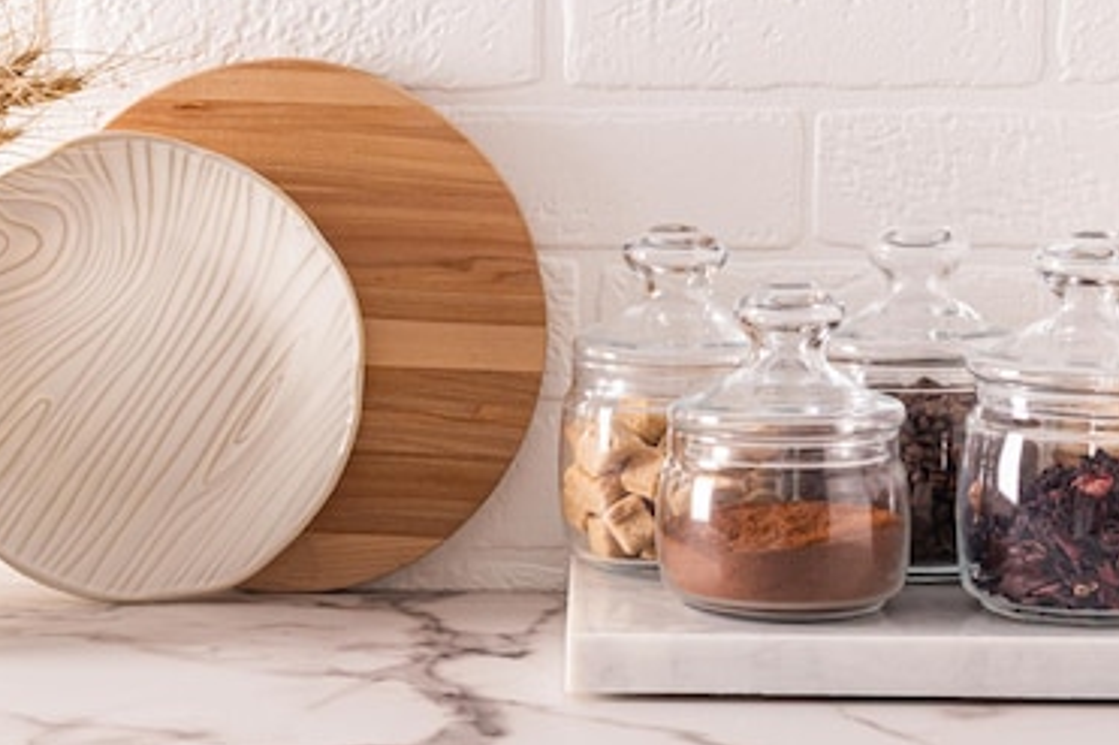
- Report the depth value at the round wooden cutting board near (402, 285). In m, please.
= 1.65
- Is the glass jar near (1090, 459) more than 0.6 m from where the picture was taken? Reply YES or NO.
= YES
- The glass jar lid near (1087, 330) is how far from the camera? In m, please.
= 1.47
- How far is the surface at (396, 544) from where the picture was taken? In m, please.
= 1.66
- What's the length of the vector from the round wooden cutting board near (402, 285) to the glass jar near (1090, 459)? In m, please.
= 0.36
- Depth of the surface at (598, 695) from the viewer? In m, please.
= 1.45
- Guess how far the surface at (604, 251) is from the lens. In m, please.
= 1.66
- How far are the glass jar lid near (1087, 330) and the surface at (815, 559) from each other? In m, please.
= 0.15
